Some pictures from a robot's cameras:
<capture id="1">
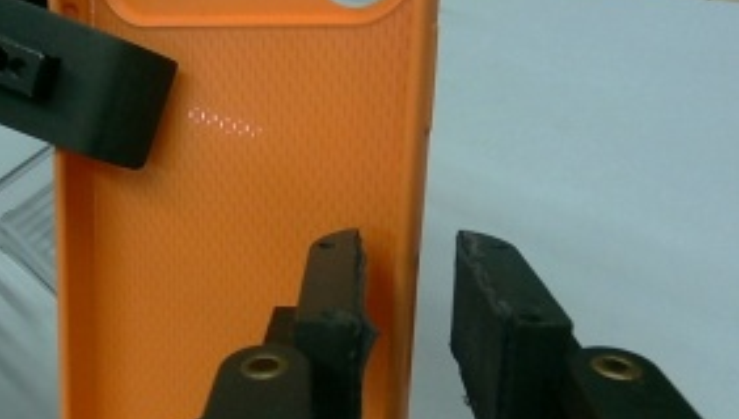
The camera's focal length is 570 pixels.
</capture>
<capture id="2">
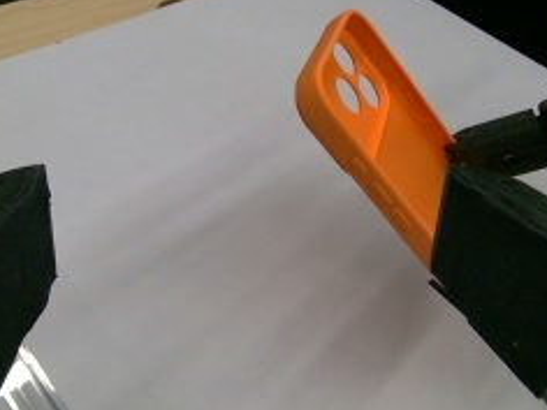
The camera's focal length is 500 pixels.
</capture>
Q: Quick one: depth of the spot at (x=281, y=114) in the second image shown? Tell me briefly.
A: Looks like 0.393 m.
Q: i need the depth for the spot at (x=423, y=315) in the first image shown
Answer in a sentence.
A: It's 0.228 m away.
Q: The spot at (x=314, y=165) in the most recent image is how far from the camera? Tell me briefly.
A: Approximately 0.366 m.
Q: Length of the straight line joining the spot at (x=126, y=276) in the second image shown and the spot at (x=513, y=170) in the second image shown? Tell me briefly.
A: Approximately 0.200 m.
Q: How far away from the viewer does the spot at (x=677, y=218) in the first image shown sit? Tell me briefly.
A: 0.241 m from the camera.
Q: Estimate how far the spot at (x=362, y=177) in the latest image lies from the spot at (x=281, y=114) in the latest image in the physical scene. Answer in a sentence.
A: It comes to 0.214 m.
